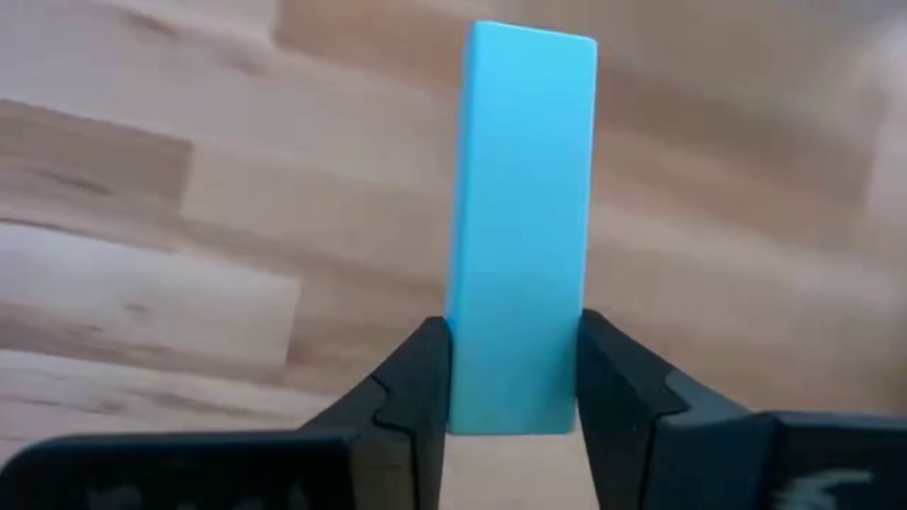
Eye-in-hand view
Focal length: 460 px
[request] how wide would u say the light blue block is
(in inches)
[reply] 1.1
[request] Report the longest visible dimension of the light blue block. (in inches)
[reply] 3.5
[request] How far from the camera would you say the light blue block is? (in inches)
[reply] 4.0
